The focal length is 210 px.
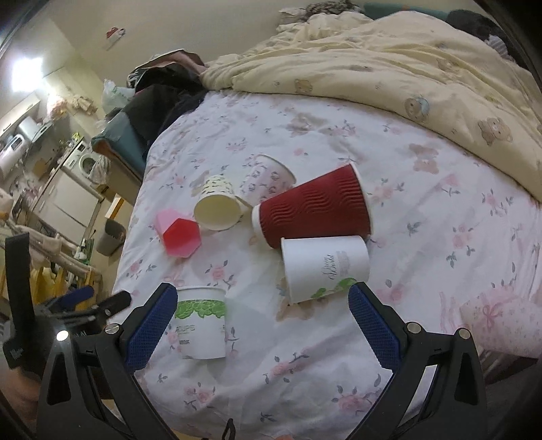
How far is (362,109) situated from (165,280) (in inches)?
19.10

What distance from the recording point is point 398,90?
25.3cm

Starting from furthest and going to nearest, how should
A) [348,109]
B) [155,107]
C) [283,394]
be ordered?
1. [155,107]
2. [348,109]
3. [283,394]

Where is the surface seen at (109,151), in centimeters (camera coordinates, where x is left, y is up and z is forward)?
(47.5, 23.1, 48.7)

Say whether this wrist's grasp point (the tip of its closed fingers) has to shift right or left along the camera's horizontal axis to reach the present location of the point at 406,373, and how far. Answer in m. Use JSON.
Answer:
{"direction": "right", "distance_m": 0.045}

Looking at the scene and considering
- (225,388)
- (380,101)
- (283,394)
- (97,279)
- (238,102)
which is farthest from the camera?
(97,279)

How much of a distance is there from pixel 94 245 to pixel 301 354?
92.06 inches

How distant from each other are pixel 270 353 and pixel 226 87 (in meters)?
0.91

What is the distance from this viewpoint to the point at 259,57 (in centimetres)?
59.8

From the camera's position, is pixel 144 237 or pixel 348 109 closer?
pixel 348 109

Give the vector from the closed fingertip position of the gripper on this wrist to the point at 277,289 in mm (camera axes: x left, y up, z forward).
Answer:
(-17, -40, 112)

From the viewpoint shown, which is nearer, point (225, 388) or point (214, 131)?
point (225, 388)

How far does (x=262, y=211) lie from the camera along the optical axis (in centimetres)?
24.0

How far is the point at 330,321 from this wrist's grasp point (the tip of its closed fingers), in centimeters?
11.1

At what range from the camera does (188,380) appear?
0.20m

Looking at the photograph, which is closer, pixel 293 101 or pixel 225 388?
pixel 225 388

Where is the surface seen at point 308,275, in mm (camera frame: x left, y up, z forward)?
(-40, -44, 177)

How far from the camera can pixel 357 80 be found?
31.2 centimetres

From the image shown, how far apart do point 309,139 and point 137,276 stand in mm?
416

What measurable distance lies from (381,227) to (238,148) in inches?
13.48

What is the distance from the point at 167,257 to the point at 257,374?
25.2cm

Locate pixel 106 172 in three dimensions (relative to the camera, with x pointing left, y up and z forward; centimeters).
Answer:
(69.9, 23.9, 72.3)

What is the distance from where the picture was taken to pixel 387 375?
0.423ft

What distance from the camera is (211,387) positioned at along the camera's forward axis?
0.615 feet

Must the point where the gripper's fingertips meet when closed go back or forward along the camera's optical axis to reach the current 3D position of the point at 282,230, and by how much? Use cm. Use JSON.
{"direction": "forward", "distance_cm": 9.6}

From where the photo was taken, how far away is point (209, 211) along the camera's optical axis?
0.990 feet

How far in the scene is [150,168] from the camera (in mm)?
554
